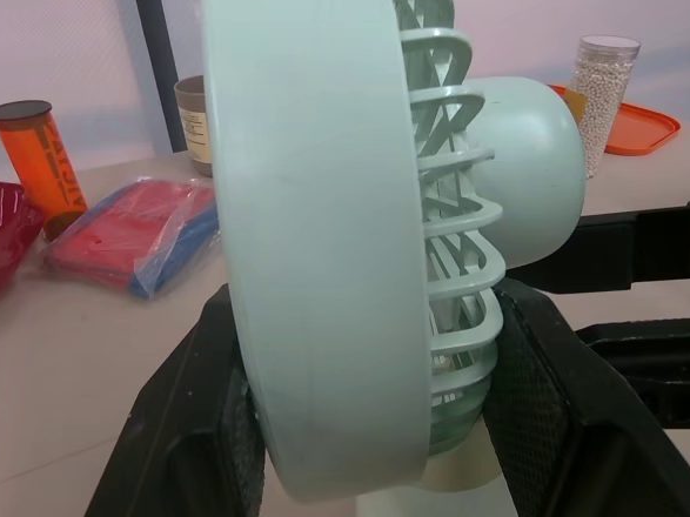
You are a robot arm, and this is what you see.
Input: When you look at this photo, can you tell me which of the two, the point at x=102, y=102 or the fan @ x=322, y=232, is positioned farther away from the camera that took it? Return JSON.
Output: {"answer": "point at x=102, y=102"}
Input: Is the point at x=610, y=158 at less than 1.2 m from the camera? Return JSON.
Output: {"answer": true}
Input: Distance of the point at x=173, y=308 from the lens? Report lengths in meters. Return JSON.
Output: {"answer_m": 0.357}
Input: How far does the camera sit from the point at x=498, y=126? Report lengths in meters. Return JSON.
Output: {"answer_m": 0.100}
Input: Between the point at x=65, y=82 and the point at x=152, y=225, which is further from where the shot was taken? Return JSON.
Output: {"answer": "point at x=65, y=82"}
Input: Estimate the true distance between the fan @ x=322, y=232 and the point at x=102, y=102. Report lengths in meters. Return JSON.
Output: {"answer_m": 0.672}
